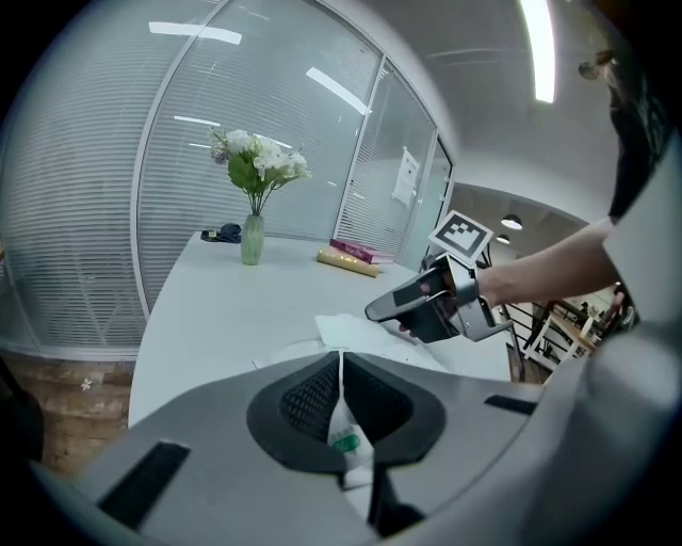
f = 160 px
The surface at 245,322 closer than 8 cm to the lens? no
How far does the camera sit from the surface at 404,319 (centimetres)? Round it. The camera is 22 cm from the surface at 404,319.
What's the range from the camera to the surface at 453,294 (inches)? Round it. It's about 7 in away.
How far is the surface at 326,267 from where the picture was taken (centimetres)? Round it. Somewhere near 54 cm.
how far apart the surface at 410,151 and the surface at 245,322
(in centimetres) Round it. It's about 188 cm.
